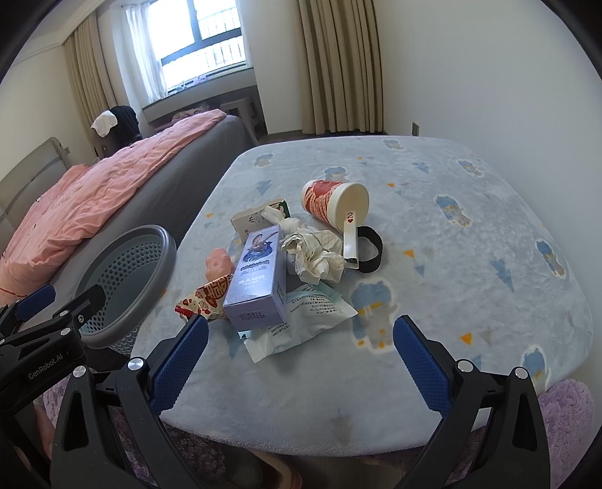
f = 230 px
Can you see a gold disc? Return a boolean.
False
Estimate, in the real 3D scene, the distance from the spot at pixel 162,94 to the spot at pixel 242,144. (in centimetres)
Approx. 217.7 cm.
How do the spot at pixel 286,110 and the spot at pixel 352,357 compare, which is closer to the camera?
The spot at pixel 352,357.
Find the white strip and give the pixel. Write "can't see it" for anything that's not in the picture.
349,241
